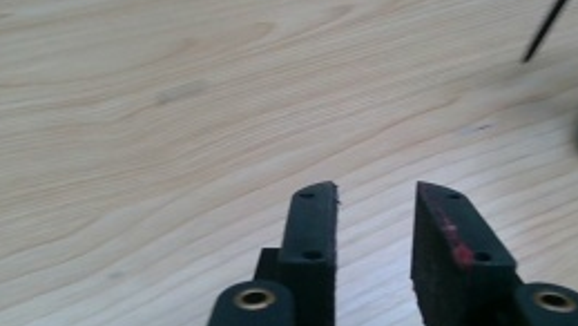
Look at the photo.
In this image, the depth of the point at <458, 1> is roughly 11.3 in.
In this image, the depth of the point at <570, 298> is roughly 2.6 in.
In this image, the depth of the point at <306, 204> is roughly 3.7 in.
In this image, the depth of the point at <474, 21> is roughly 10.7 in.
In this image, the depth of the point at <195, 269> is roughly 6.0 in.
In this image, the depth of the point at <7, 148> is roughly 7.5 in.
